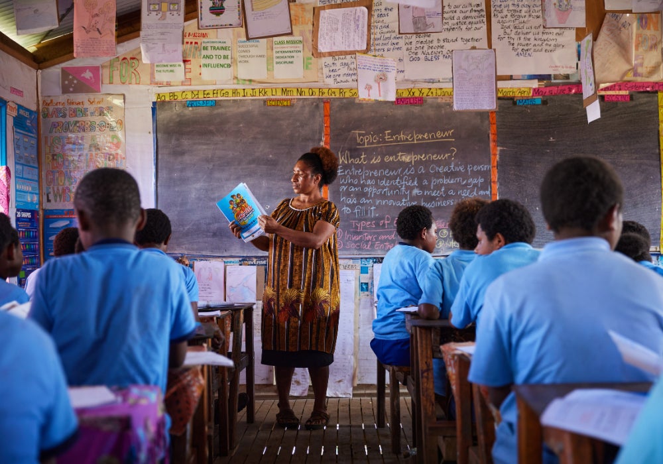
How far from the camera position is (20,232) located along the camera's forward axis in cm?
441

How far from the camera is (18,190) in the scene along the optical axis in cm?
441

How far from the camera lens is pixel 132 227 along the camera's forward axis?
62.2 inches

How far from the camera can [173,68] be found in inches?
186

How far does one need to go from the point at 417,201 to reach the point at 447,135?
58 cm

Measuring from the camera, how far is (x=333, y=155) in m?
3.79

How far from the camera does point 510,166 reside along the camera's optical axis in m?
4.65

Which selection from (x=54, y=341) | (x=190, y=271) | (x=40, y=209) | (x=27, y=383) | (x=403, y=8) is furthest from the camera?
(x=40, y=209)

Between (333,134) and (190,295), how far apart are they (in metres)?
2.20

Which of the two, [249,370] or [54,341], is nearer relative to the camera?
[54,341]

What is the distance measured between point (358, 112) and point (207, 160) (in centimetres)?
127

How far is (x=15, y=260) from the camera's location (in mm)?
2352

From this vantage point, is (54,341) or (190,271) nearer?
(54,341)

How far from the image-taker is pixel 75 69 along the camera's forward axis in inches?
186

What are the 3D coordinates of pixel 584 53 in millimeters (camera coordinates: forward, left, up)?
(3824, -1655, 1169)

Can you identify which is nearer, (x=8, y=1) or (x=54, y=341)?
(x=54, y=341)

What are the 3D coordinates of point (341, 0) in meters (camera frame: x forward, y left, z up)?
(4.16, -0.07, 1.65)

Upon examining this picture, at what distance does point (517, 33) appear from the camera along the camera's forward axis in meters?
4.67

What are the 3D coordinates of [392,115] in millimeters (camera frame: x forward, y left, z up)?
(4664, -489, 934)

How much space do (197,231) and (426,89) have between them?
2150 mm

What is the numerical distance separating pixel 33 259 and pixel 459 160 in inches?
135

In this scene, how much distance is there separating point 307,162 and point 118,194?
85.3 inches

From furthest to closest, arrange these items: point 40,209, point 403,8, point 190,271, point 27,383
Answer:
point 40,209
point 403,8
point 190,271
point 27,383
